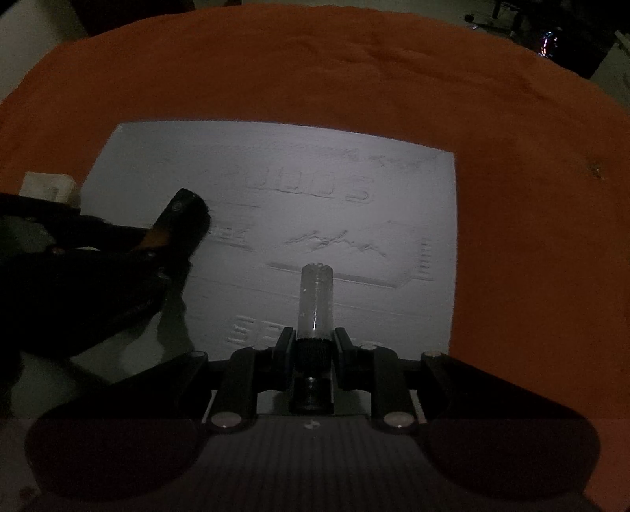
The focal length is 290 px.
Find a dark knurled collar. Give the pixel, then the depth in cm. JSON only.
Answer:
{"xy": [314, 355], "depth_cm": 11.9}

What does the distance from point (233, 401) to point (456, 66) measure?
1.400 ft

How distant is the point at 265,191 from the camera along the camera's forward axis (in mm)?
196

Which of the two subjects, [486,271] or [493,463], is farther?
[486,271]

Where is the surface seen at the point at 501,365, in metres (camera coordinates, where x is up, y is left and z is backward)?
(-0.069, -0.137, -0.181)

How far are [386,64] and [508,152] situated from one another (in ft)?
0.595

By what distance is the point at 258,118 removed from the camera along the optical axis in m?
0.267

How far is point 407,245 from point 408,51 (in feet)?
1.018

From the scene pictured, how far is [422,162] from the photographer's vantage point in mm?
197

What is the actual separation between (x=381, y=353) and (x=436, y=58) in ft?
1.297

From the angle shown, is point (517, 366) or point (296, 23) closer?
point (517, 366)

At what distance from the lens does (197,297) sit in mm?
179

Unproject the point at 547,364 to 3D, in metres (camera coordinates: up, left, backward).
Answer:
(-0.074, -0.186, -0.176)

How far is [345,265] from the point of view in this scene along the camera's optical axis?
17.9 cm

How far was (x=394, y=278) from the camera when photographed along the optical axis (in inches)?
6.89

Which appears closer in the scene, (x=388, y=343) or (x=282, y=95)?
(x=388, y=343)

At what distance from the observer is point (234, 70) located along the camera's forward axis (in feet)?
0.979

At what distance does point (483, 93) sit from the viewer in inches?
10.44
